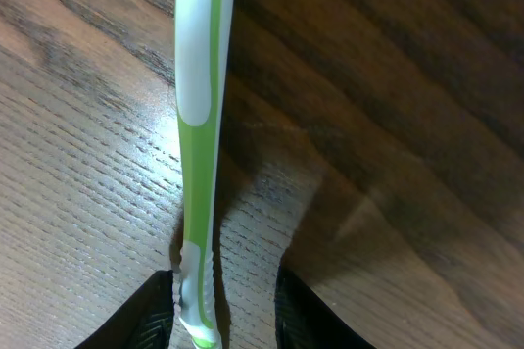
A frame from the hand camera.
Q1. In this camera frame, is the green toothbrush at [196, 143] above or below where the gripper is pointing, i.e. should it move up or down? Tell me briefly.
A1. In the picture, up.

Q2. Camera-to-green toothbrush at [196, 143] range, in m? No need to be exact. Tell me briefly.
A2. Somewhere near 0.08 m.

